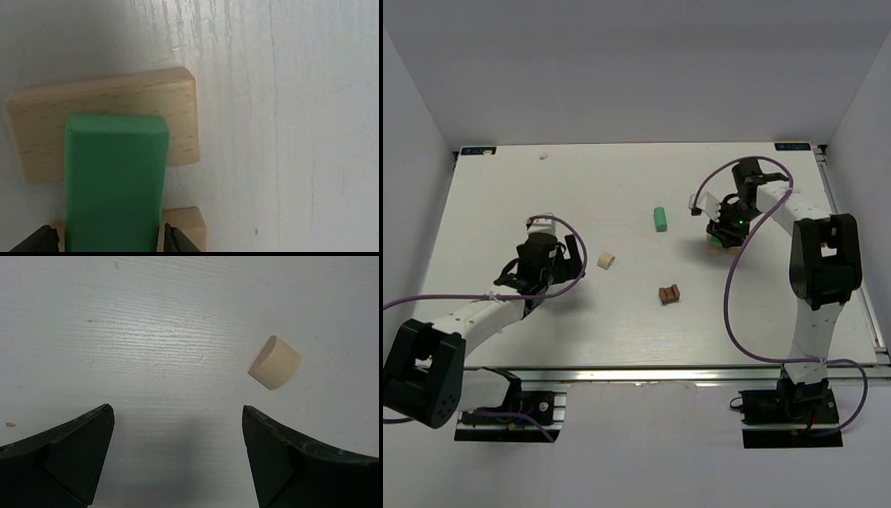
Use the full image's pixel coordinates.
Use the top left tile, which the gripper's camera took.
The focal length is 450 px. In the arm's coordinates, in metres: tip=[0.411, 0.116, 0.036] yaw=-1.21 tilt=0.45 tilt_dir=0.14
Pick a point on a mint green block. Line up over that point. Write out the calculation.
Mint green block: at (116, 198)
Where the gripper would land: (108, 231)
Gap right in the image ≈ 0.002 m
Gap up in the image ≈ 0.015 m
Image right, in the arm's axes = (cos(yaw), sin(yaw)) = (cos(-1.21), sin(-1.21)) = (0.353, -0.936)
Image up, in the arm's axes = (-sin(yaw), cos(yaw)) = (0.936, 0.353)
Move = gap right * image right + gap up * image up = 0.002 * (0.353, -0.936) + 0.015 * (0.936, 0.353) = (0.015, 0.003) m
New position = tip + move = (0.411, 0.116) + (0.015, 0.003) = (0.426, 0.119) m
Distance to move = sqrt(0.015^2 + 0.003^2) = 0.015 m
Lined up before moving (within 0.02 m)? 0.015 < 0.02, so yes
